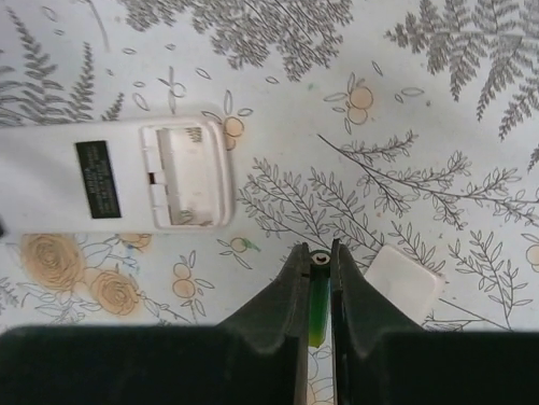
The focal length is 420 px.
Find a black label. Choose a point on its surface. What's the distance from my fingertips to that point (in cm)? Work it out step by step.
Where the fingertips would meet: pixel (322, 254), depth ~ 14.9 cm
Black label: pixel (93, 152), depth ~ 19.3 cm
Forward = object depth - fingertip depth = 19.3 - 14.9 = 4.4 cm
Right of the fingertips ~ -10.6 cm
Down from the fingertips ~ -4.1 cm
Total distance = sqrt(forward**2 + right**2 + down**2) = sqrt(4.4**2 + (-10.6)**2 + (-4.1)**2) = 12.2 cm
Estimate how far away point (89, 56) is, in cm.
20.1
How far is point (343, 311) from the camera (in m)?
0.088
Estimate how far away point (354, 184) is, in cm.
19.5
